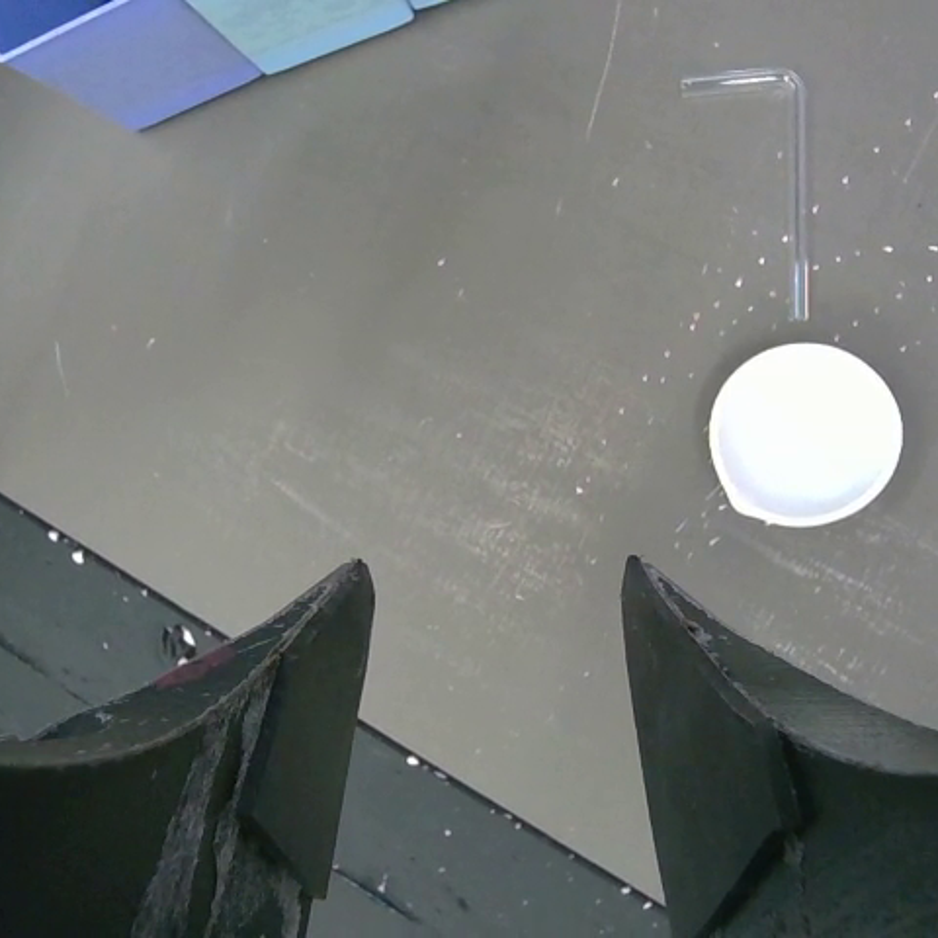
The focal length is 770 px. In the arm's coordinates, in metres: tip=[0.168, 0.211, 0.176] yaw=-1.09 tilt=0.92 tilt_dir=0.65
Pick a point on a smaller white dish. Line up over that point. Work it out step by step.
Smaller white dish: pixel (804, 430)
Going straight down, the gripper lands at: (589, 539)
Offset right in the picture ≈ 0.081 m
Offset up in the picture ≈ 0.041 m
Picture right, in the arm's axes = (cos(yaw), sin(yaw)) = (cos(-1.09), sin(-1.09)) = (0.462, -0.887)
Picture up, in the arm's axes = (-sin(yaw), cos(yaw)) = (0.887, 0.462)
Move = offset right × picture right + offset up × picture up = 0.081 × (0.462, -0.887) + 0.041 × (0.887, 0.462) = (0.074, -0.053) m
Target = tip + move = (0.168, 0.211) + (0.074, -0.053) = (0.242, 0.158) m
Distance to move = √(0.074² + (-0.053)²) = 0.091 m
Lined up before the move (within 0.02 m)? 0.091 ≥ 0.02, so no
